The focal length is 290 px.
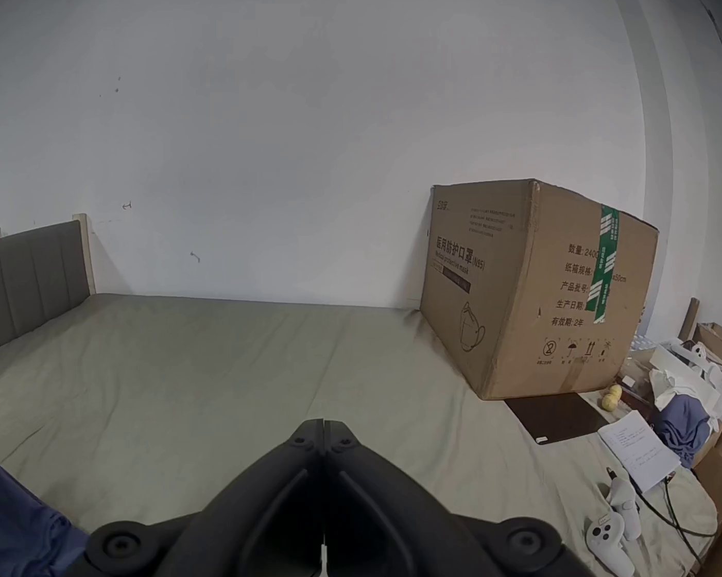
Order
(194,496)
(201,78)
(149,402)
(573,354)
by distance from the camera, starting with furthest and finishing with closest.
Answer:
(201,78) > (573,354) > (149,402) > (194,496)

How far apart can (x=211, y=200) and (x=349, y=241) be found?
0.560 m

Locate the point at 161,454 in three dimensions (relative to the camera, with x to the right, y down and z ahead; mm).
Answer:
(-319, 275, 351)

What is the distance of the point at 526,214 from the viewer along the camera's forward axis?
0.524 meters

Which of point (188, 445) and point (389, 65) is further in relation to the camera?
point (389, 65)

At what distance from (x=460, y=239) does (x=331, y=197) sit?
0.489 meters

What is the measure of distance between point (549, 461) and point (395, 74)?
1256 mm

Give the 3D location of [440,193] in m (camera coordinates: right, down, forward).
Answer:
(0.295, -0.345, 1.018)

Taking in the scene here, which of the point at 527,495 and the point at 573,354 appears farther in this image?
the point at 573,354

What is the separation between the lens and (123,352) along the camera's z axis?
59.9 centimetres

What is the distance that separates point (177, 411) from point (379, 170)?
993 millimetres

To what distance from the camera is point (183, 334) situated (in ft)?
2.498

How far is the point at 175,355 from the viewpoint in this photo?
0.641 m

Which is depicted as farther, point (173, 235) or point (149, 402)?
point (173, 235)

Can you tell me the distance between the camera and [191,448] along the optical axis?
385 millimetres

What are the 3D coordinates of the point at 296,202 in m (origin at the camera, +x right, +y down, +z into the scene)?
(-0.232, -0.324, 1.041)

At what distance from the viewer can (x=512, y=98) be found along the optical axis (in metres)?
0.980

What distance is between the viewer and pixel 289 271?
3.655ft

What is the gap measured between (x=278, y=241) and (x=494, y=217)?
76.2 centimetres

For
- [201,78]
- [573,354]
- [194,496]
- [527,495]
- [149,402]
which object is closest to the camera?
[194,496]

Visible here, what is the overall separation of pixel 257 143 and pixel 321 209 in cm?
35.2

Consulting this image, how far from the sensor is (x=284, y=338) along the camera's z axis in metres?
0.822

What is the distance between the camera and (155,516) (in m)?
0.246
